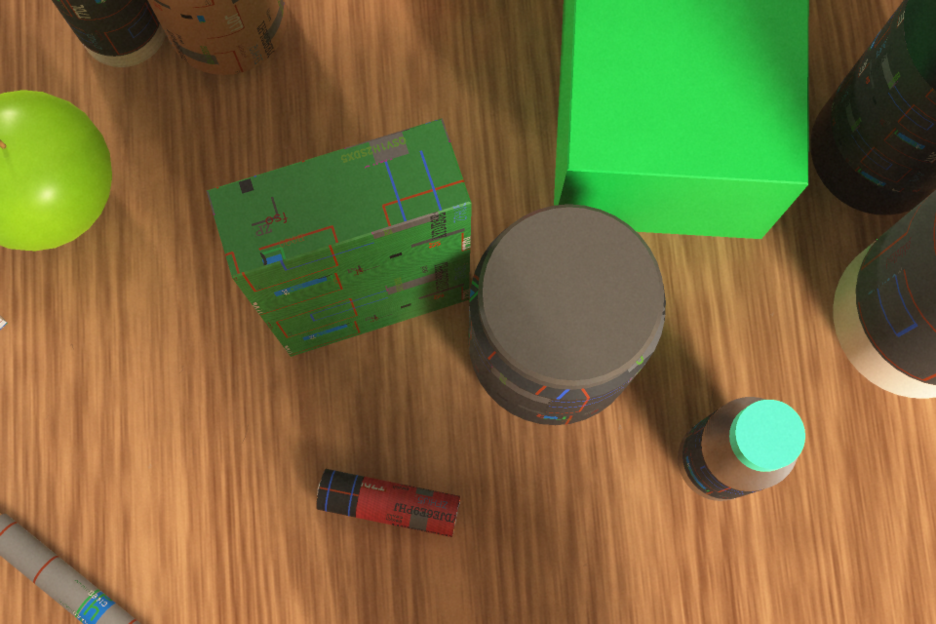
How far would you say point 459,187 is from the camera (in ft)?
1.66

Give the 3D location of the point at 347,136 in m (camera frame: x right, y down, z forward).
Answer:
(-0.066, -0.096, 0.695)

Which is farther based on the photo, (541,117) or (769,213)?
(541,117)

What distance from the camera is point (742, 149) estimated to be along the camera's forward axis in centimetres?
59.3

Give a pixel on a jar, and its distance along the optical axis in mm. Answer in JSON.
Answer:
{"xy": [564, 313], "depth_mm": 555}

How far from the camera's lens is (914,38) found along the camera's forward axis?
0.54m

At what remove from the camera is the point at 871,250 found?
24.96 inches

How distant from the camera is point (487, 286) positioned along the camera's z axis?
1.829 ft

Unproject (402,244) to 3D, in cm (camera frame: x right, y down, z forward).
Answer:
(-2.7, -2.8, 53.0)

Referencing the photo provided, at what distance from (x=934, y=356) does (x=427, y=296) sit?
0.24 meters

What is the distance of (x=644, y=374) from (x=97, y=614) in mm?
301

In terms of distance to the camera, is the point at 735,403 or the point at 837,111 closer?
the point at 735,403

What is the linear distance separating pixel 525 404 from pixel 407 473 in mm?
86

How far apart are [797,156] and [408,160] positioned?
19.6 centimetres

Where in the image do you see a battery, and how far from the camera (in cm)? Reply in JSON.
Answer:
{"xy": [387, 502], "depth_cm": 63.3}

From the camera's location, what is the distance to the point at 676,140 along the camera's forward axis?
59.4 centimetres

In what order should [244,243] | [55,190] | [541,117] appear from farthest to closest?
[541,117] > [55,190] > [244,243]

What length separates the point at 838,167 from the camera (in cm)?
66.4

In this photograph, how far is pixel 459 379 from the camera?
66.7 cm
